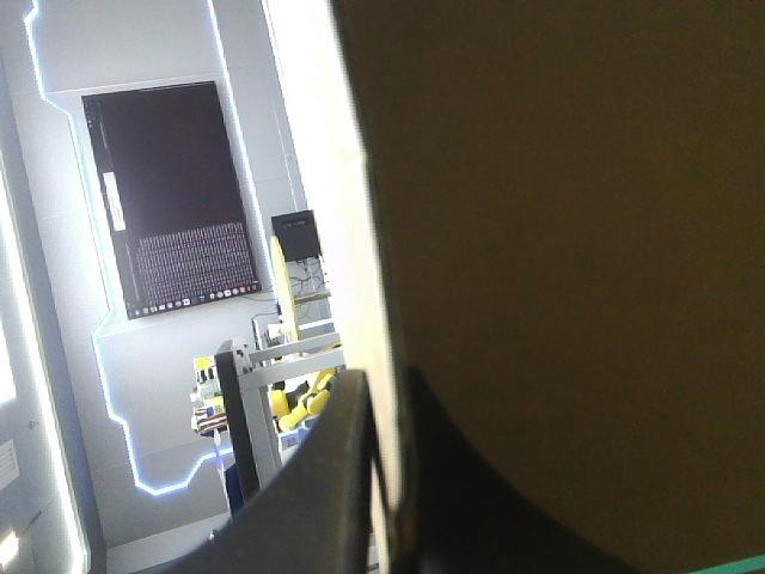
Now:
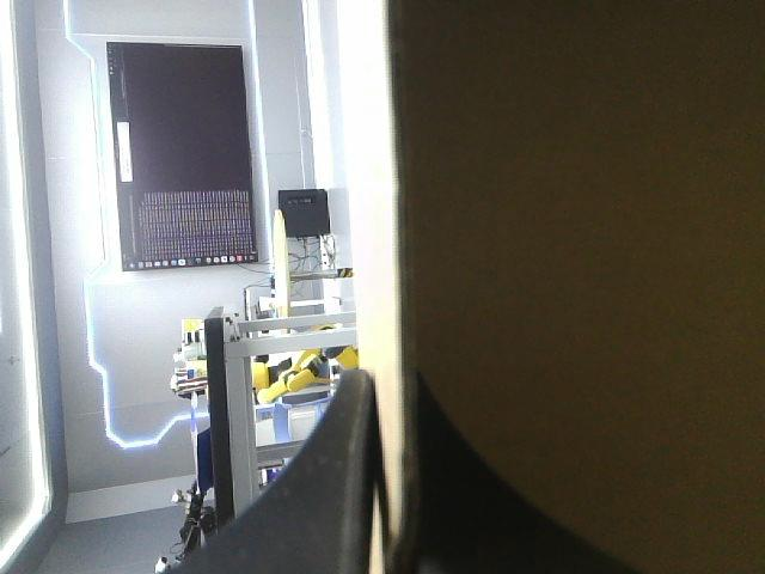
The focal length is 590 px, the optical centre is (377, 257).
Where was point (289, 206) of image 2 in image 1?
[284, 230]
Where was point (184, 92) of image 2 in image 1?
[165, 134]
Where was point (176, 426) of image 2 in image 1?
[203, 466]
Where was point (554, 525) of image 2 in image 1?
on the gripper
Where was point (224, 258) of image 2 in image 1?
[227, 292]
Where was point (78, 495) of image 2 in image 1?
[115, 550]
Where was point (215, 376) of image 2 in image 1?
[233, 409]
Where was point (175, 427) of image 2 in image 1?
[202, 467]
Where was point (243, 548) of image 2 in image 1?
on the gripper
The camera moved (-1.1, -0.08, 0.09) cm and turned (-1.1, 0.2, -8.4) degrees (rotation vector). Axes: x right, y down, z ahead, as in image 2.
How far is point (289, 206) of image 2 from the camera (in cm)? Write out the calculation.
Same point in image 1: (284, 230)
Lens distortion: small
Without the rotation = (284, 230) rotated by (1.1, -0.2, 8.4) degrees = (288, 205)
Parallax in x = 288 - 289 = -1 px, too small to triangulate
Estimated depth ≈ 385.0 cm
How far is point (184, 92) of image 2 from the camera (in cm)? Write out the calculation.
Same point in image 1: (165, 134)
Lens distortion: small
Without the rotation = (165, 134) rotated by (1.1, -0.2, 8.4) degrees = (183, 92)
Parallax in x = 183 - 184 = -1 px, too small to triangulate
Estimated depth ≈ 404.2 cm
